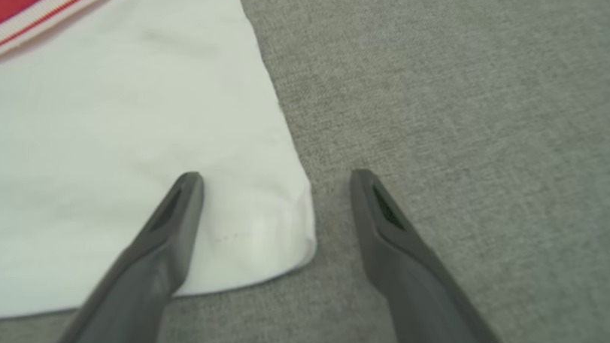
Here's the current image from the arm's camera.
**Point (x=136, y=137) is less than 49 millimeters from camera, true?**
no

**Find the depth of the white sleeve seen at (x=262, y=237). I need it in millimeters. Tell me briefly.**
Along the camera's viewing axis, the white sleeve seen at (x=262, y=237) is 93 millimeters out.

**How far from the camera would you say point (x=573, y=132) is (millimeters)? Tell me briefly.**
Looking through the camera, point (x=573, y=132) is about 116 millimeters away.

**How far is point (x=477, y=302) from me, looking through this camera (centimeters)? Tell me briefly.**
From the viewpoint of this photo, point (x=477, y=302) is 9.2 centimeters away.

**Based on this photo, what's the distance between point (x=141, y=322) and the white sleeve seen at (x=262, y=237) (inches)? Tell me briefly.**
The distance separating point (x=141, y=322) and the white sleeve seen at (x=262, y=237) is roughly 1.4 inches.

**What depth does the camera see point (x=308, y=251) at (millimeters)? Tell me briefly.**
From the viewpoint of this photo, point (x=308, y=251) is 93 millimeters away.

